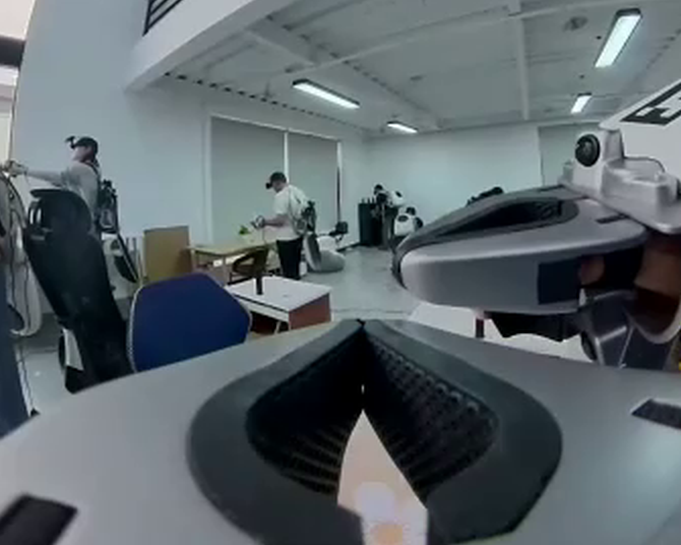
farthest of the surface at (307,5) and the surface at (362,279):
The surface at (362,279)
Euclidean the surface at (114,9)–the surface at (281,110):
2.9 meters
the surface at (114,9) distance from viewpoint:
2.2 meters
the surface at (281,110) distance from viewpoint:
4.5 meters
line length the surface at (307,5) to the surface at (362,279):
3.7 meters
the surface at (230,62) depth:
2.7 meters
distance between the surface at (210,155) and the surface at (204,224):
0.9 meters
